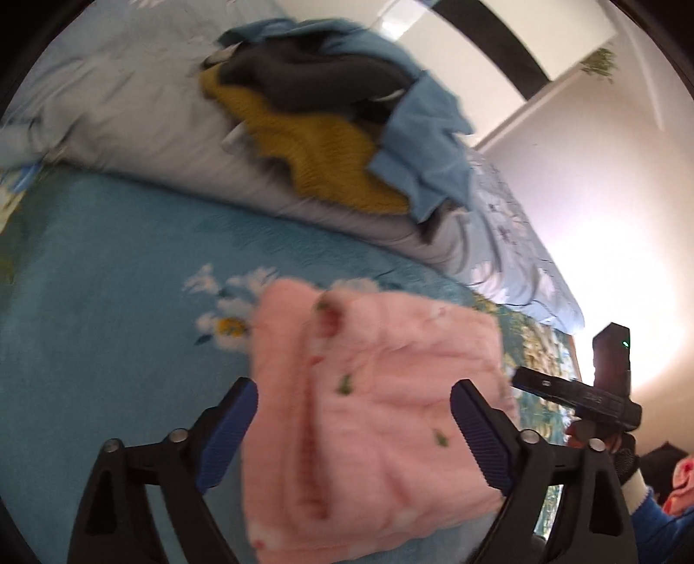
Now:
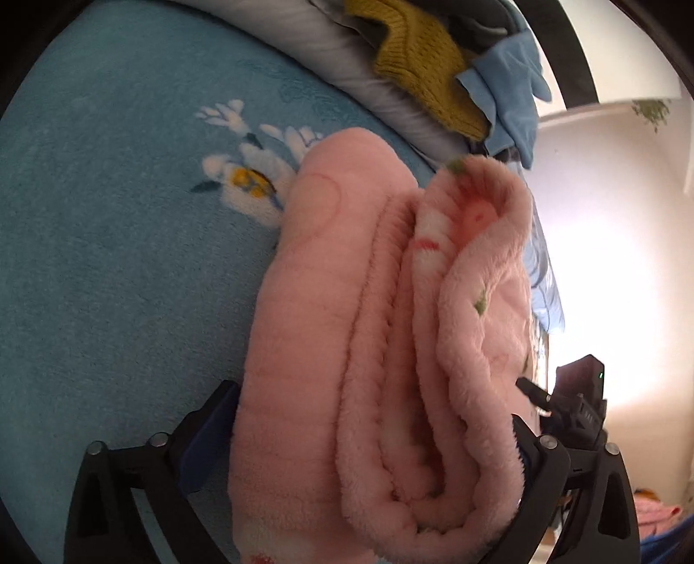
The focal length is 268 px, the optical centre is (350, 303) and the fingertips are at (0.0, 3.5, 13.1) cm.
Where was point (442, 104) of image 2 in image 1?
[363, 197]
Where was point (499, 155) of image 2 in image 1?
[431, 217]
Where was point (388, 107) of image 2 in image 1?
[323, 217]
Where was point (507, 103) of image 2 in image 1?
[421, 165]
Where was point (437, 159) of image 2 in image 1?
[381, 240]
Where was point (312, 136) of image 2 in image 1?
[266, 273]
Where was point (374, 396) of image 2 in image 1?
[301, 448]
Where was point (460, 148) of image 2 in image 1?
[398, 222]
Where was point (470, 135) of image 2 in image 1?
[397, 212]
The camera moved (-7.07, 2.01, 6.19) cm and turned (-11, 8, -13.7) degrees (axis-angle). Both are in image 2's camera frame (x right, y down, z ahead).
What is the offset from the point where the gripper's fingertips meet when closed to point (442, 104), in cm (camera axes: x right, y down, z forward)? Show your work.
Match in image 1: (363, 197)
Lens distortion: too large to triangulate
Depth by eye ≈ 17.3 cm
Right of the camera ≈ 7.9 cm
Down from the camera ≈ -17.2 cm
Offset = (right, down, depth) − fingertips = (7.9, -17.2, 17.3) − (0.0, 3.5, 13.1) = (7.9, -20.7, 4.2) cm
Between the fingers? no
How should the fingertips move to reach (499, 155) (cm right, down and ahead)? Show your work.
Match in image 1: (431, 217)
Lens distortion: too large to triangulate
Depth by eye ≈ 21.5 cm
Right of the camera ≈ 15.4 cm
Down from the camera ≈ -15.4 cm
Offset = (right, down, depth) − fingertips = (15.4, -15.4, 21.5) − (0.0, 3.5, 13.1) = (15.4, -18.9, 8.4) cm
Between the fingers? no
